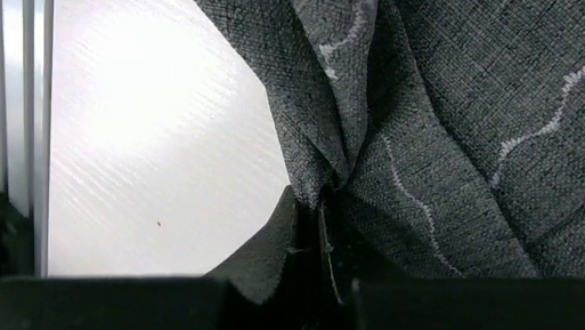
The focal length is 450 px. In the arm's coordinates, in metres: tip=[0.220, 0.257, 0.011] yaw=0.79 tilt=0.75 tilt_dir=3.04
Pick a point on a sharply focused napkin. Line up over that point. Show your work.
Sharply focused napkin: at (500, 37)
Going straight down, the gripper lands at: (311, 202)
Offset right in the image ≈ 0.054 m
Offset up in the image ≈ 0.056 m
Image right, in the arm's axes = (cos(yaw), sin(yaw)) = (cos(0.79), sin(0.79)) = (0.704, 0.710)
Image up, in the arm's axes = (-sin(yaw), cos(yaw)) = (-0.710, 0.704)
Move = offset right × image right + offset up × image up = 0.054 × (0.704, 0.710) + 0.056 × (-0.710, 0.704) = (-0.002, 0.078) m
New position = tip + move = (0.220, 0.257) + (-0.002, 0.078) = (0.218, 0.335) m
Length of the move = √((-0.002)² + 0.078²) = 0.078 m
Lined up already (within 0.02 m)? 0.078 ≥ 0.02, so no
